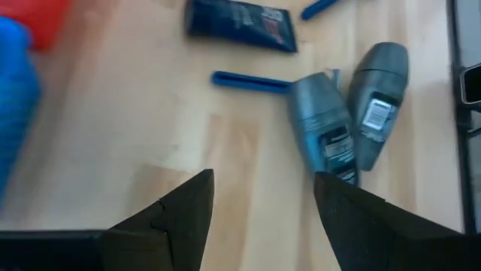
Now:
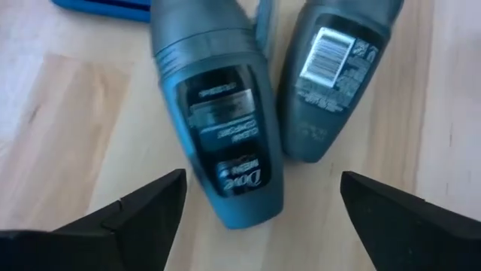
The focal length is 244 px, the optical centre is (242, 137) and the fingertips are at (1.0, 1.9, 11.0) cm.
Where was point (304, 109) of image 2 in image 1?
[366, 142]
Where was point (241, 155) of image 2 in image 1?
[347, 170]
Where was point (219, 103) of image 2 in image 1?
[339, 144]
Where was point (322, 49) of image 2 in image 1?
[374, 110]
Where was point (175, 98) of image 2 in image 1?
[316, 143]
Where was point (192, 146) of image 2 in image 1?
[323, 167]
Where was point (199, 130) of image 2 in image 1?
[328, 158]
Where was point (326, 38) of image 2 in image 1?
[376, 104]
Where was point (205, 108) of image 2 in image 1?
[332, 147]
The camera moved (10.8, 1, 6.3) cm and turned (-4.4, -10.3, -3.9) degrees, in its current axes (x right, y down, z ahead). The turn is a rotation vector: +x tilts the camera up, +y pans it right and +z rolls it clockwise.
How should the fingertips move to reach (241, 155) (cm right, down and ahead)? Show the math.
Same point in image 1: (347, 170)
Lens distortion: small
Without the rotation = (347, 170) rotated by (4.4, 10.3, 3.9) degrees = (400, 163)
Shift in x = 400 - 241 = 159 px
Pixels from centre = 400 - 242 = 158 px
Depth = (focal length · move right - pixels from centre · move ahead) / shift = (244 · 10.8 - 158 · 6.3) / 159 = (2635.2 - 995.4) / 159 = 1639.8 / 159 = 10.3 cm
Right of the camera = (x - centre x) · depth / focal length = (241 - 242) · 10.3 / 244 = 0.0 cm
Down from the camera = (y - centre y) · depth / focal length = (155 - 137) · 10.3 / 244 = 0.8 cm
From the fingertips = (right, down, depth) - fingertips = (0.0, 0.8, 10.3) - (1.0, 1.9, 11.0) = (-1.0, -1.1, -0.7) cm
Would closing now pinch that exact spot? maybe
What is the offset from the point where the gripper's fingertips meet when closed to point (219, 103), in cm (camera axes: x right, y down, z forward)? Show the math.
Same point in image 1: (339, 144)
Lens distortion: small
Without the rotation = (339, 144) rotated by (4.4, 10.3, 3.9) degrees = (394, 134)
Shift in x = 394 - 219 = 175 px
Pixels from centre = 394 - 242 = 152 px
Depth = (focal length · move right - pixels from centre · move ahead) / shift = (244 · 10.8 - 152 · 6.3) / 175 = (2635.2 - 957.6) / 175 = 1677.6 / 175 = 9.6 cm
Right of the camera = (x - centre x) · depth / focal length = (219 - 242) · 9.6 / 244 = -0.9 cm
Down from the camera = (y - centre y) · depth / focal length = (103 - 137) · 9.6 / 244 = -1.3 cm
From the fingertips = (right, down, depth) - fingertips = (-0.9, -1.3, 9.6) - (1.0, 1.9, 11.0) = (-1.9, -3.2, -1.4) cm
Would closing now pinch that exact spot? no
